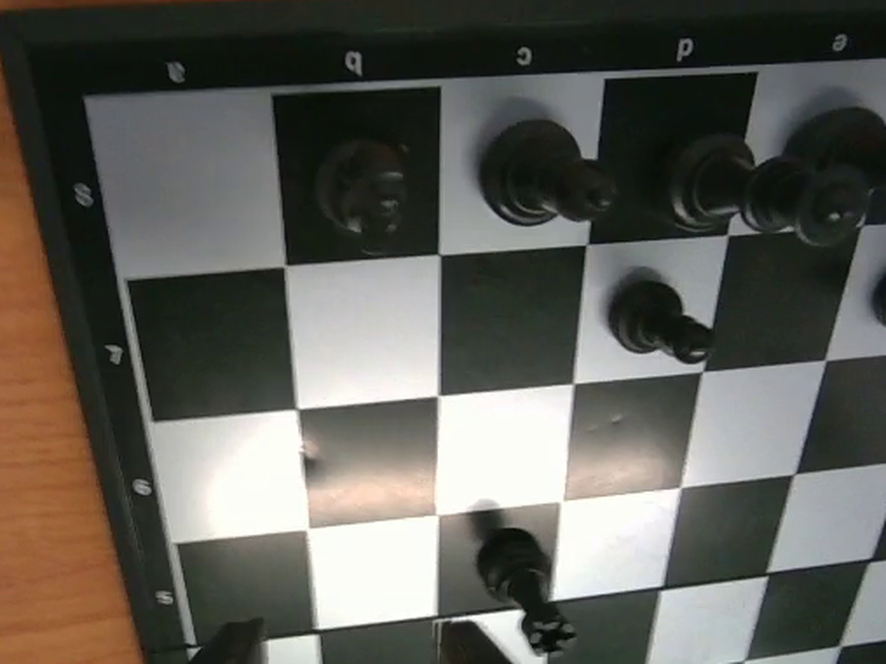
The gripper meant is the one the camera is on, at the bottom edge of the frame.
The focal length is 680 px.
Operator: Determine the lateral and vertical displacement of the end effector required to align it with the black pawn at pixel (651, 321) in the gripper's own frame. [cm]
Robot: Right: 6.2 cm / up: 3.0 cm.
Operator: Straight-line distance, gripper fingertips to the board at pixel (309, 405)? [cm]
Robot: ~6.7 cm.
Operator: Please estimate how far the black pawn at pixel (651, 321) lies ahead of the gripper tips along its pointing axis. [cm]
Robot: ~6.6 cm.
